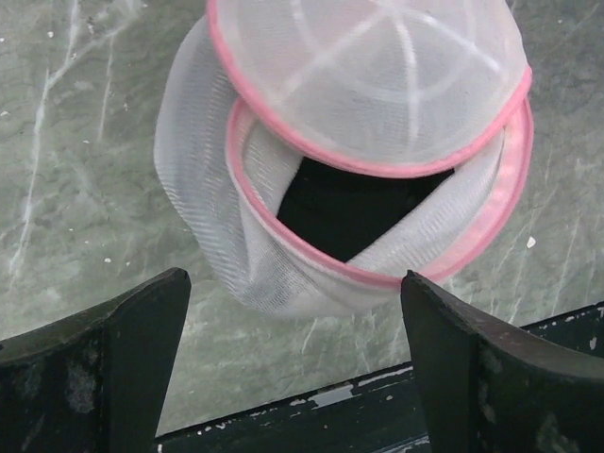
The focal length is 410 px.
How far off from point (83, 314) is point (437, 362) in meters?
0.089

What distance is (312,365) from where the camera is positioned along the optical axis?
288 mm

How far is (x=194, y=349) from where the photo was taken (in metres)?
0.261

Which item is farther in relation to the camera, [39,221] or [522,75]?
[39,221]

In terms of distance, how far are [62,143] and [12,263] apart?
0.071m

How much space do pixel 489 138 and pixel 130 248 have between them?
0.205 meters

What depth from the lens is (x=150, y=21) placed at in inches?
9.17

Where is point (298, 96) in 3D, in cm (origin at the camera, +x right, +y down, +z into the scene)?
(-0.1, -5.5, 17.2)

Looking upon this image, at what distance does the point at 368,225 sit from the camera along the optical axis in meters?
0.191

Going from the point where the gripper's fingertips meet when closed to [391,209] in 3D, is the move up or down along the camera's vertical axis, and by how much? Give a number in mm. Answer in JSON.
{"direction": "up", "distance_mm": 26}

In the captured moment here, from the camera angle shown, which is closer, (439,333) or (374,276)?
(439,333)

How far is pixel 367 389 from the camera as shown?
303 mm

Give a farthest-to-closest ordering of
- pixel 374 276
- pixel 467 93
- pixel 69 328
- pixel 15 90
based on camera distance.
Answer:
1. pixel 15 90
2. pixel 467 93
3. pixel 374 276
4. pixel 69 328

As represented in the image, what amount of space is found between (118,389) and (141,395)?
0.015 metres

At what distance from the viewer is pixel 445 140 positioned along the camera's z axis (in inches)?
7.34

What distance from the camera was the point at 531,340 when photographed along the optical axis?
84mm

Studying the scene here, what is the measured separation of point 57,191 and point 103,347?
17.4cm

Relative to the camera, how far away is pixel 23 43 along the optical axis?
216 millimetres

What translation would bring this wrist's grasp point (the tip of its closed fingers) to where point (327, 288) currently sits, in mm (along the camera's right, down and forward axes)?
(14, 7, 16)

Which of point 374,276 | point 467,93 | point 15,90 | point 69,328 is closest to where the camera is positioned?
point 69,328

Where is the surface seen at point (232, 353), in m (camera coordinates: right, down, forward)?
(-0.045, 0.084, 0.269)

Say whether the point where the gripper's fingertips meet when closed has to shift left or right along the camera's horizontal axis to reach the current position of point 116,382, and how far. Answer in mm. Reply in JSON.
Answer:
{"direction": "left", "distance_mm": 40}

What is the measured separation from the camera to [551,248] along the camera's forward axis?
0.348 meters

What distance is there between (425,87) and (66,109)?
190mm

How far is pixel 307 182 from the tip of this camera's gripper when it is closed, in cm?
5.8

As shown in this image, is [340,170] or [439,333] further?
[340,170]

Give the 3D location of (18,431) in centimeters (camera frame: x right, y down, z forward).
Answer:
(-4.4, 3.2, 6.4)
